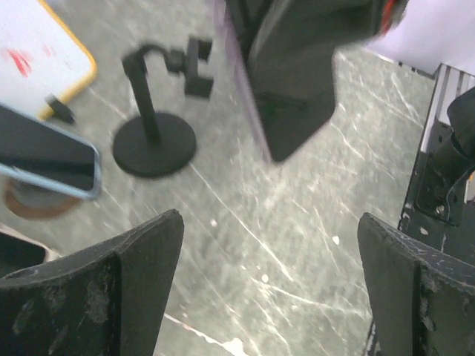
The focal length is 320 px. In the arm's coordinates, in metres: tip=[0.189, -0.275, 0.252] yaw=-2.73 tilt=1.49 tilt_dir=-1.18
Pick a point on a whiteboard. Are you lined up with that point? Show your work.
Whiteboard: pixel (30, 62)
Going straight down, the gripper lands at: (240, 321)
Error right in the picture ≈ -0.299 m
Error up in the picture ≈ 0.288 m
Picture right, in the arm's axes = (cos(yaw), sin(yaw)) = (cos(-2.73), sin(-2.73)) = (-0.916, -0.400)
Picture up, in the arm's axes = (-sin(yaw), cos(yaw)) = (0.400, -0.916)
Move = error right × picture right + error up × picture up = -0.299 × (-0.916, -0.400) + 0.288 × (0.400, -0.916) = (0.389, -0.144) m
New position = tip + move = (0.189, -0.275) + (0.389, -0.144) = (0.578, -0.419) m
Distance to move = √(0.389² + (-0.144)²) = 0.415 m
Lined up (within 0.02 m)? 0.415 ≥ 0.02, so no
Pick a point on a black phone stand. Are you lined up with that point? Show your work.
Black phone stand: pixel (155, 137)
Going straight down, the gripper lands at: (240, 321)
Error right in the picture ≈ -0.133 m
Error up in the picture ≈ 0.220 m
Picture right, in the arm's axes = (cos(yaw), sin(yaw)) = (cos(-2.73), sin(-2.73)) = (-0.916, -0.400)
Picture up, in the arm's axes = (-sin(yaw), cos(yaw)) = (0.400, -0.916)
Move = error right × picture right + error up × picture up = -0.133 × (-0.916, -0.400) + 0.220 × (0.400, -0.916) = (0.210, -0.148) m
New position = tip + move = (0.189, -0.275) + (0.210, -0.148) = (0.399, -0.423) m
Distance to move = √(0.210² + (-0.148)²) = 0.257 m
Lined up (within 0.02 m)? 0.257 ≥ 0.02, so no
